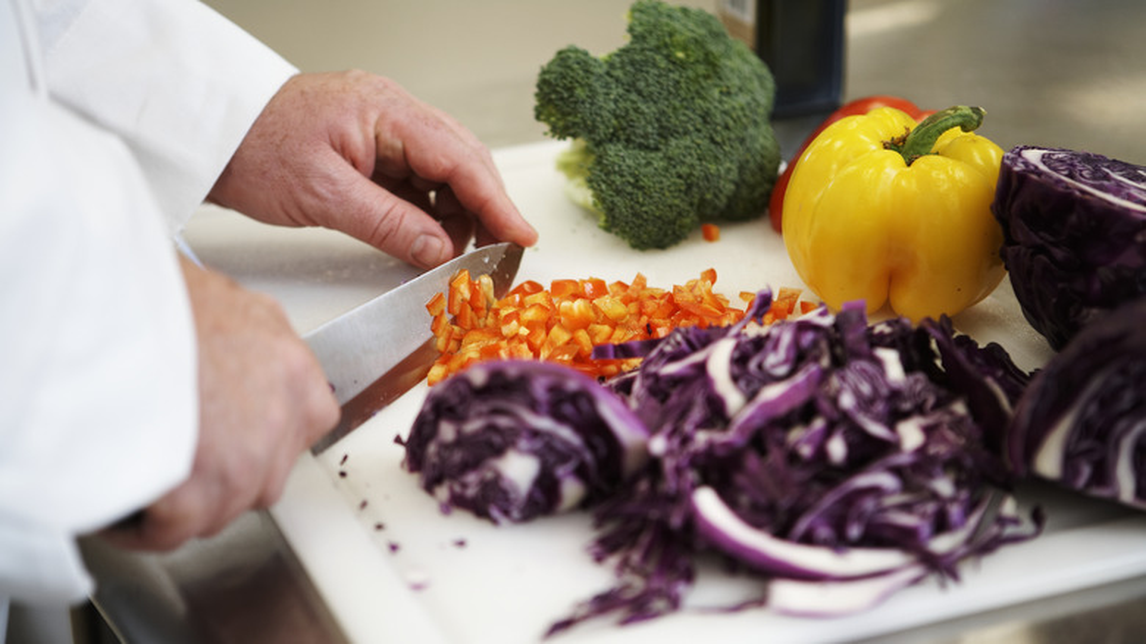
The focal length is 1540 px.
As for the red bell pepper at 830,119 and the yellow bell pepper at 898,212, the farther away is the red bell pepper.
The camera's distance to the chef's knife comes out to 0.59 m.
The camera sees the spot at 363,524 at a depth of 0.52 m.
